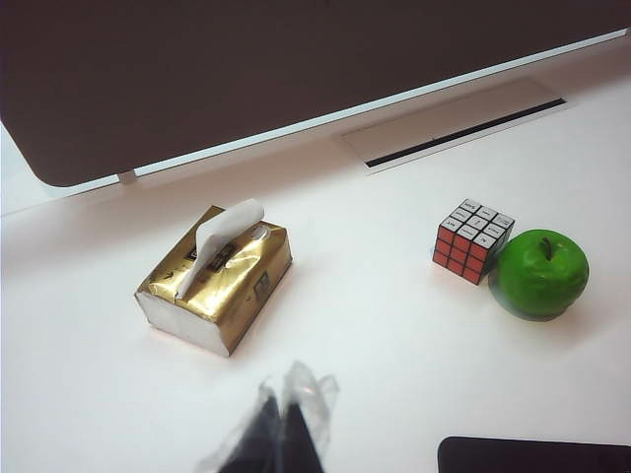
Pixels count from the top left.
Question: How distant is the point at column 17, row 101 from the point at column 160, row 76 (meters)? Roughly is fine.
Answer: A straight line from the point at column 160, row 76 to the point at column 17, row 101 would be 0.16 m long.

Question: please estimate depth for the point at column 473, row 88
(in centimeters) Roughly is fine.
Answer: Relative to the camera, the point at column 473, row 88 sits at a depth of 79 cm.

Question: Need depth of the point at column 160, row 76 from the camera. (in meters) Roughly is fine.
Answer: The point at column 160, row 76 sits 0.55 m from the camera.

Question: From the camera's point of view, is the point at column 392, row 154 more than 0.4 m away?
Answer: yes

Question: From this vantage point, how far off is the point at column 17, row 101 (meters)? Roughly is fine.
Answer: The point at column 17, row 101 sits 0.50 m from the camera.

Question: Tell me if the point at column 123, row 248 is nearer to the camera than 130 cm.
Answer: yes

